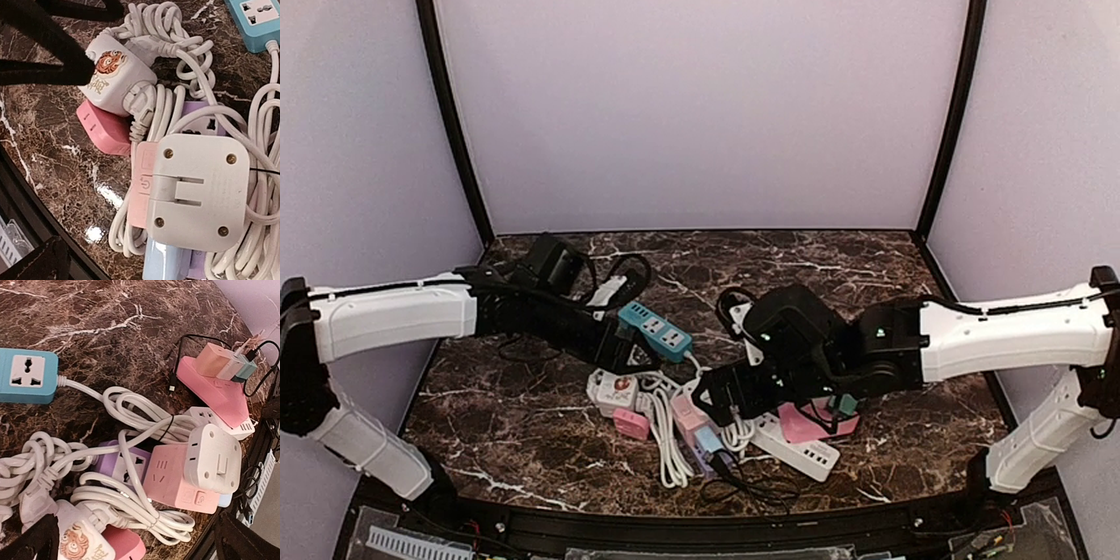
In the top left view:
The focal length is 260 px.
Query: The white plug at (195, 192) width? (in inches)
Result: 2.1in
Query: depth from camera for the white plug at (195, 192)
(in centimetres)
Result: 13.9cm
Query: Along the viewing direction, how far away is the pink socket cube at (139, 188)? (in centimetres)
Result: 16.6cm
